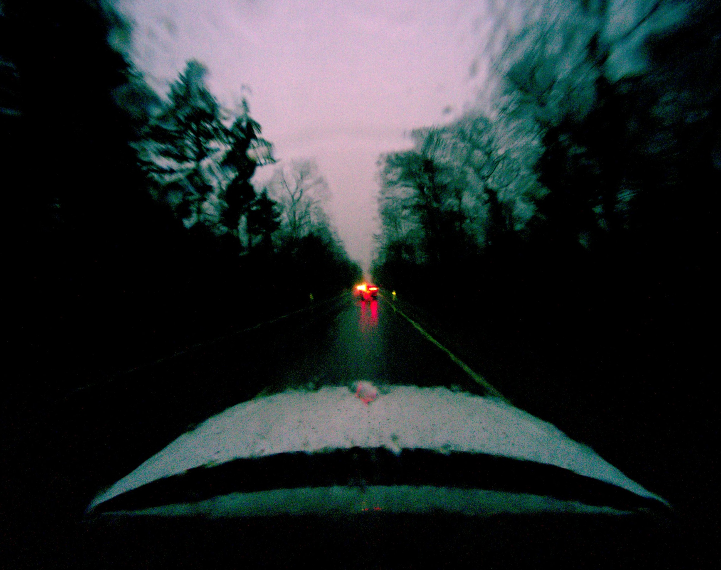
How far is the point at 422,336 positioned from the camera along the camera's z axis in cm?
817

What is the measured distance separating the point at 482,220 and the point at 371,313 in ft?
48.1

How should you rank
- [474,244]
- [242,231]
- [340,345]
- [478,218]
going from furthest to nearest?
[242,231]
[474,244]
[478,218]
[340,345]

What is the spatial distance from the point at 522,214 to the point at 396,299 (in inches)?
568

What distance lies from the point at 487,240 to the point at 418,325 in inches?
510

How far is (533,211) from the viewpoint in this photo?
44.5 feet

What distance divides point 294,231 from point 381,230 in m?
15.5

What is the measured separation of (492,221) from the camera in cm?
1967

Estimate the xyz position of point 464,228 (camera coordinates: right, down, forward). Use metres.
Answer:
(8.66, -4.73, 23.70)

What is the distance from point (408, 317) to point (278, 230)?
81.4 feet

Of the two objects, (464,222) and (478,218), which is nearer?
(478,218)

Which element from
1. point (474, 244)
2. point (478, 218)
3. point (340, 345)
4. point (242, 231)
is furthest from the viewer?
point (242, 231)

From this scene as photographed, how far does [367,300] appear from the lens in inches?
1166

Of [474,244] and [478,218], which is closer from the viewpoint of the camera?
[478,218]

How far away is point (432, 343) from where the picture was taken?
7.36m

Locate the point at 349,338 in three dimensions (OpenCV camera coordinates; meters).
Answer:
(-0.46, 1.57, 7.73)

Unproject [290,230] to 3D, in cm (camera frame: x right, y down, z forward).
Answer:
(-1195, -831, 4289)

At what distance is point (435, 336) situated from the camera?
8.00 meters

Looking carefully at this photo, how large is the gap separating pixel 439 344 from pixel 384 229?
97.1 ft

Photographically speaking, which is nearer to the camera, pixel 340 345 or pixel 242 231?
pixel 340 345

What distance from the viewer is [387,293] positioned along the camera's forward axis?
27106 millimetres

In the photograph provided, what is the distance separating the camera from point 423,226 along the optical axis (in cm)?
3529

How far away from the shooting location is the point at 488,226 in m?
20.1
